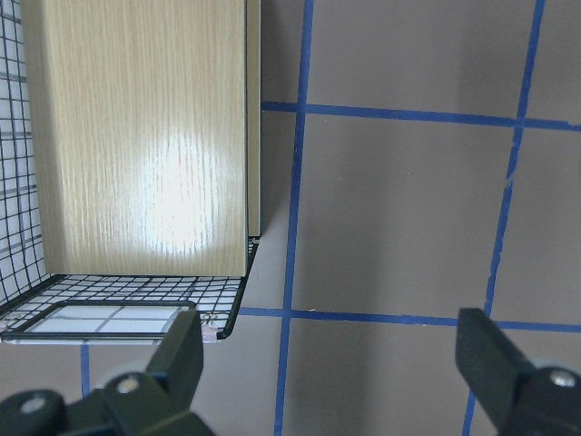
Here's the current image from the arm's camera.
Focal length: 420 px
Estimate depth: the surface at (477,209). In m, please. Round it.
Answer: 0.48 meters.
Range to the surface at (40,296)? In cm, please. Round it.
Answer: The surface at (40,296) sits about 39 centimeters away.
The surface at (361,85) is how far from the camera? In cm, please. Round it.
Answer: The depth is 46 centimeters.
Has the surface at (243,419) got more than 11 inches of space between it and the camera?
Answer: yep
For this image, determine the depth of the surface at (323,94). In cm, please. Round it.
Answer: The camera is 46 centimeters from the surface at (323,94).
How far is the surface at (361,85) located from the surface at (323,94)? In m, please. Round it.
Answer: Looks like 0.04 meters.
